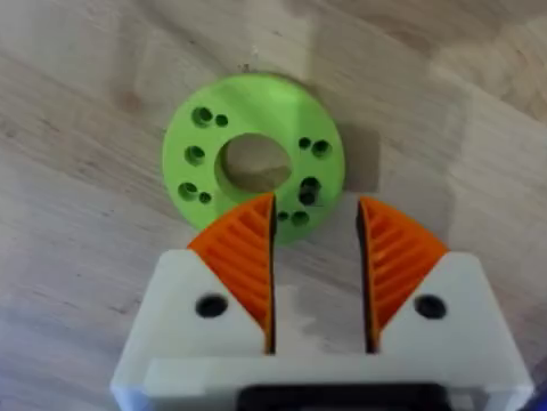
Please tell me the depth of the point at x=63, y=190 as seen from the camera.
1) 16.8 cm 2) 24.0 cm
2
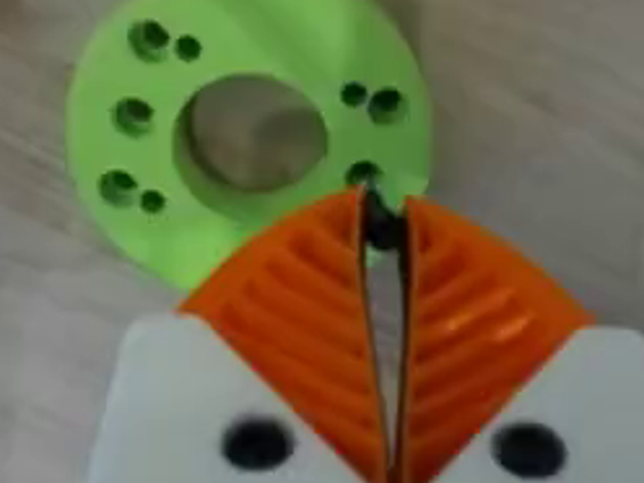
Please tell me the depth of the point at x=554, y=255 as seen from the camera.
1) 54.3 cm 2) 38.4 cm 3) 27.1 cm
3
